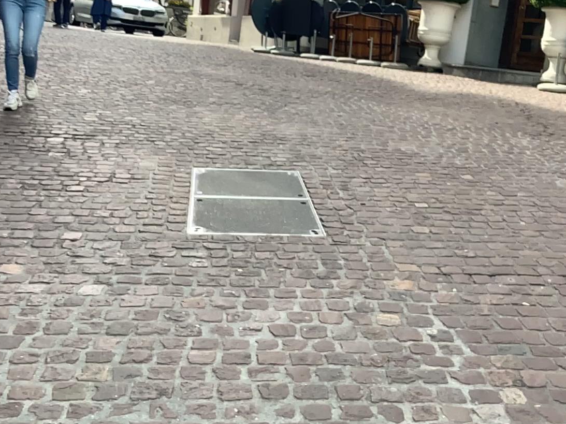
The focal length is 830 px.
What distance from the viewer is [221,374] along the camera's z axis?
261cm

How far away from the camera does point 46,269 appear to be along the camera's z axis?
3.39 metres

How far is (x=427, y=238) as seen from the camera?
406 cm

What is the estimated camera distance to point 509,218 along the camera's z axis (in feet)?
14.6

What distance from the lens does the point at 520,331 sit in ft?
9.95

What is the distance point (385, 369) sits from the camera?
2691 millimetres

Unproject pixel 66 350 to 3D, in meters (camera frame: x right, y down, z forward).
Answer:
(-0.68, 0.44, 2.73)

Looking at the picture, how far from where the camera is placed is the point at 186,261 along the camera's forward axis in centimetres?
355

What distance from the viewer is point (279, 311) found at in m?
3.09

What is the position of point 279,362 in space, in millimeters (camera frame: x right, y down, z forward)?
(-8, 484, 2702)

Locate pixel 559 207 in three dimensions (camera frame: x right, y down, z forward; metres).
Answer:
(1.62, -0.02, 4.73)

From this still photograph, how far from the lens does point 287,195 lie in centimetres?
464
